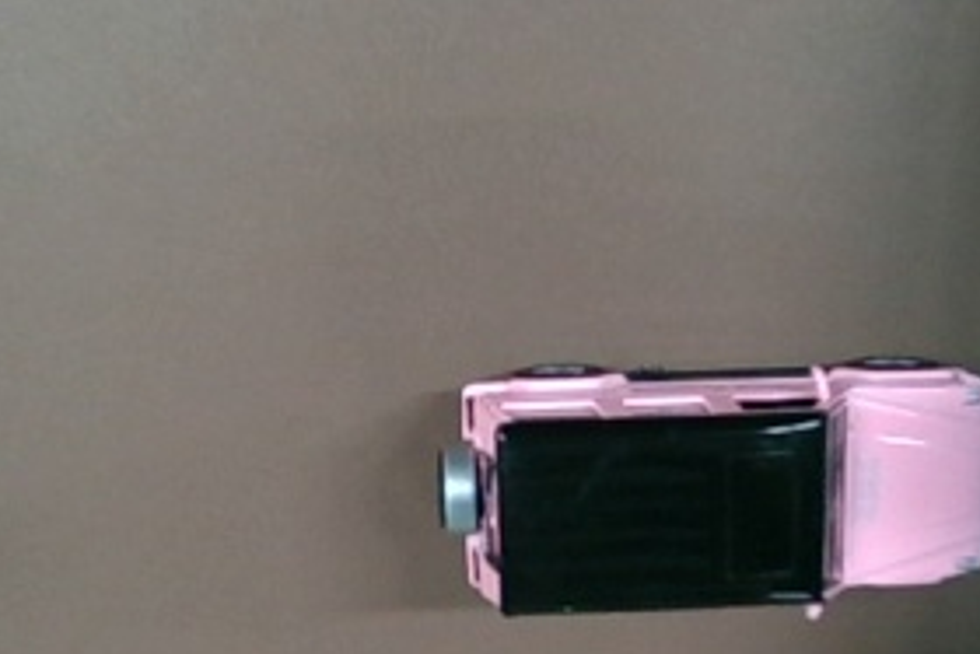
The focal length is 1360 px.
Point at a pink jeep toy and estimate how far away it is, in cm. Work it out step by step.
Position in the image: (603, 491)
Edge pixels: (716, 373), (723, 604)
Span in the image = √((723 − 716)² + (604 − 373)²) = 231 px
True span ≈ 5.3 cm
Distance = focal length × true span ÷ span in the image = 1360 × 5.3 ÷ 231 = 31.2 cm
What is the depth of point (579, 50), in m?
0.315
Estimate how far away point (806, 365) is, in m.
0.334
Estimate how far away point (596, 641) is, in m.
0.347
